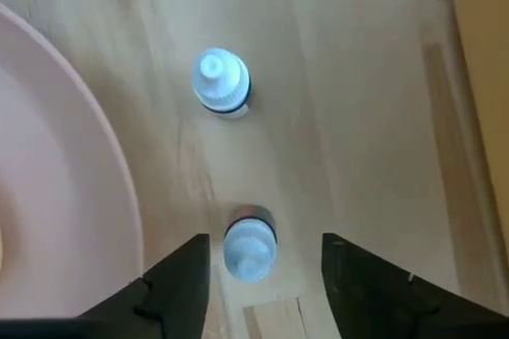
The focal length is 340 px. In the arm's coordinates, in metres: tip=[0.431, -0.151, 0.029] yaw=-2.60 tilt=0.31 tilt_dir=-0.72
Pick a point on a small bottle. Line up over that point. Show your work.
Small bottle: at (250, 240)
Where the gripper would land: (269, 246)
Gap right in the picture ≈ -0.006 m
Gap up in the picture ≈ 0.004 m
Picture right, in the arm's axes = (cos(yaw), sin(yaw)) = (cos(-2.60), sin(-2.60)) = (-0.857, -0.516)
Picture up, in the arm's axes = (-sin(yaw), cos(yaw)) = (0.516, -0.857)
Move = gap right × picture right + gap up × picture up = -0.006 × (-0.857, -0.516) + 0.004 × (0.516, -0.857) = (0.007, 0.000) m
New position = tip + move = (0.431, -0.151) + (0.007, 0.000) = (0.438, -0.151) m
Distance to move = √(0.007² + 0.000²) = 0.007 m
Lined up to begin with (within 0.02 m)? 0.007 < 0.02, so yes
